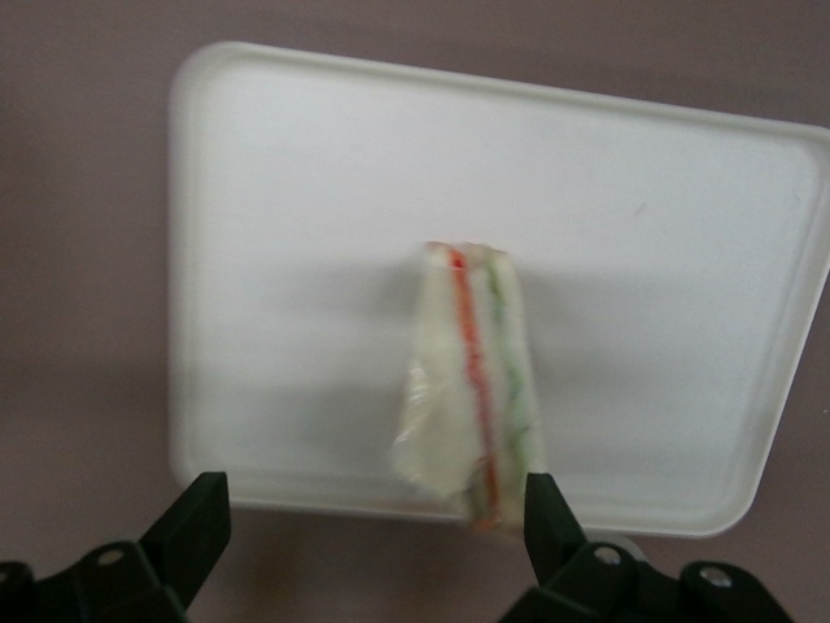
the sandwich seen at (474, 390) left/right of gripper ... Right.
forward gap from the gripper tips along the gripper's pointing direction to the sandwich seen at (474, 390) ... 96 millimetres.
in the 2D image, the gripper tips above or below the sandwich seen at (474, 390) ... Below.
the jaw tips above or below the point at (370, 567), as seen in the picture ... Above.
